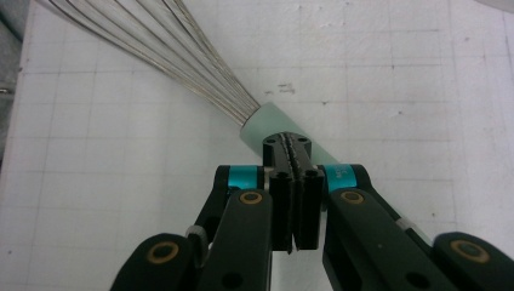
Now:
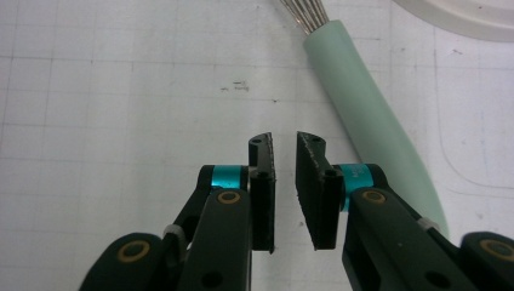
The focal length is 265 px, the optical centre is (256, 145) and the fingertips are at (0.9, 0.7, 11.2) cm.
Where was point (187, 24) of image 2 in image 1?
[227, 29]
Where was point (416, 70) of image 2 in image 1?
[485, 61]
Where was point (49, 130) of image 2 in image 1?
[91, 142]
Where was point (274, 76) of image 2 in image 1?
[322, 77]
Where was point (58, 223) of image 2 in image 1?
[99, 239]
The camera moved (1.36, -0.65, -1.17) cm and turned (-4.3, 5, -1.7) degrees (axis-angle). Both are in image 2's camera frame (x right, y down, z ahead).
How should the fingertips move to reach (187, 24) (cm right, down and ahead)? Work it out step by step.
In image 1: (227, 29)
Lens distortion: small
Without the rotation = (227, 29) rotated by (4.3, -5, 1.7) degrees = (206, 1)
Disparity in y = 1 - 24 = -23 px
Pixels from centre = 1 - 145 = -144 px
Depth = (focal length · move down - pixels from centre · move ahead) / disparity = (265 · (-0.65) - (-144) · (-1.17)) / (-23) = (-172.25 - 168.48) / (-23) = -340.73 / (-23) = 14.8 cm
Right of the camera = (x - centre x) · depth / focal length = (187 - 256) · 14.8 / 265 = -3.9 cm
Down from the camera = (y - centre y) · depth / focal length = (24 - 145) · 14.8 / 265 = -6.8 cm
From the fingertips = (right, down, depth) - fingertips = (-3.9, -6.8, 14.8) - (0.9, 0.7, 11.2) = (-4.8, -7.5, 3.6) cm
Between the fingers? no
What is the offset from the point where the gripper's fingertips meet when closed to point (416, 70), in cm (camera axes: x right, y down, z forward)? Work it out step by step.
In image 1: (485, 61)
Lens distortion: small
Without the rotation = (485, 61) rotated by (4.3, -5, 1.7) degrees = (455, 51)
Disparity in x = 455 - 416 = 39 px
Pixels from centre = 455 - 256 = 199 px
Depth = (focal length · move right - pixels from centre · move ahead) / disparity = (265 · 1.36 - 199 · (-1.17)) / 39 = (360.4 - (-232.83)) / 39 = 593.23 / 39 = 15.2 cm
Right of the camera = (x - centre x) · depth / focal length = (416 - 256) · 15.2 / 265 = 9.2 cm
Down from the camera = (y - centre y) · depth / focal length = (70 - 145) · 15.2 / 265 = -4.3 cm
From the fingertips = (right, down, depth) - fingertips = (9.2, -4.3, 15.2) - (0.9, 0.7, 11.2) = (8.3, -5.0, 4.0) cm
Between the fingers? no
